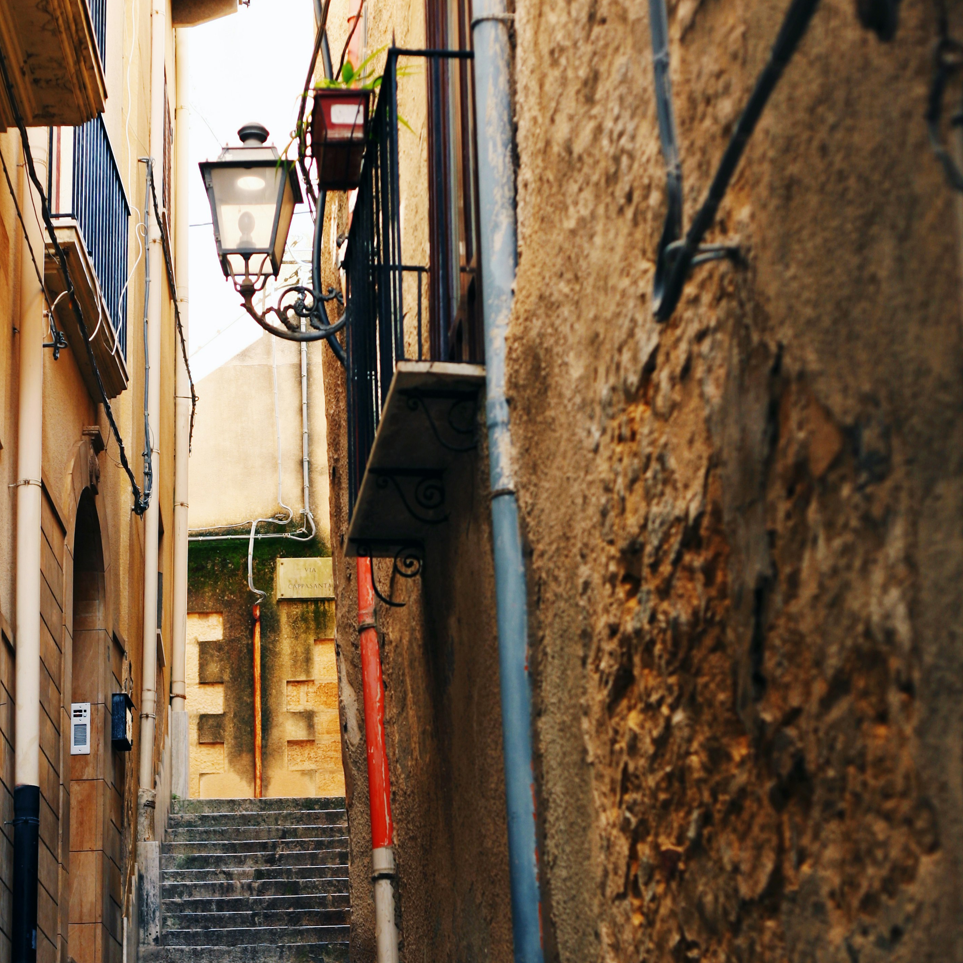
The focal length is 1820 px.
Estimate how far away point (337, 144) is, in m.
7.031
